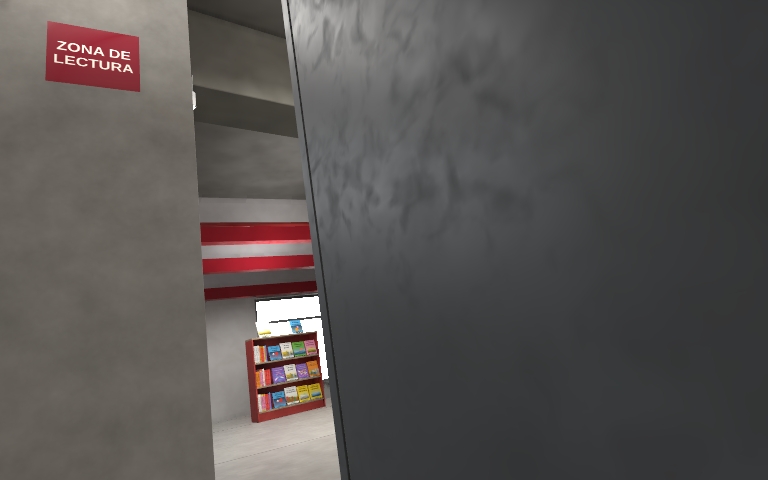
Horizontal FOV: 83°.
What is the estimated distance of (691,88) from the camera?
0.129 metres

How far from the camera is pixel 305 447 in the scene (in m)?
3.748

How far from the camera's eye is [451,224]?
0.231m

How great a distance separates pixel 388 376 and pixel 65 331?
4.929 ft

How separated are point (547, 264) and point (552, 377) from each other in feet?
0.150

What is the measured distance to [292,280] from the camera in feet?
27.765

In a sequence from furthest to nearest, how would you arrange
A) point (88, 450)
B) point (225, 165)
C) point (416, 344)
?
point (225, 165) → point (88, 450) → point (416, 344)

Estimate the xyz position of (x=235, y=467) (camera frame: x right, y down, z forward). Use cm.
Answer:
(-116.8, 179.0, 341.0)

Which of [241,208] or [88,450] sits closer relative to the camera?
[88,450]

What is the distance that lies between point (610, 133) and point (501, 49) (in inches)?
2.81

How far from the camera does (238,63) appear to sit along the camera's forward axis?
108.72 inches

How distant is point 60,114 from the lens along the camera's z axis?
1.560 meters

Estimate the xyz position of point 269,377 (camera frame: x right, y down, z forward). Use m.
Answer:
(-1.700, 2.041, 6.434)

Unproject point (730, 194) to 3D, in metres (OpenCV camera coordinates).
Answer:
(0.097, -0.013, 0.121)

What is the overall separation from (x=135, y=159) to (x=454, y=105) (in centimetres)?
172.5

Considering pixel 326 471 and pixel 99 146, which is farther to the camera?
pixel 326 471

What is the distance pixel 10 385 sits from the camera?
1284mm

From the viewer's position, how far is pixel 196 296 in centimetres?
158.9

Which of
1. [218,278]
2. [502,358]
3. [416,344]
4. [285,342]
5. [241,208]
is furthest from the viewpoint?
[218,278]

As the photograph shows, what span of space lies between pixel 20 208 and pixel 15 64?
546mm

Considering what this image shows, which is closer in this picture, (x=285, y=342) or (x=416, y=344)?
(x=416, y=344)

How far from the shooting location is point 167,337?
1508 millimetres

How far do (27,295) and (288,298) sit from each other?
741.3 centimetres
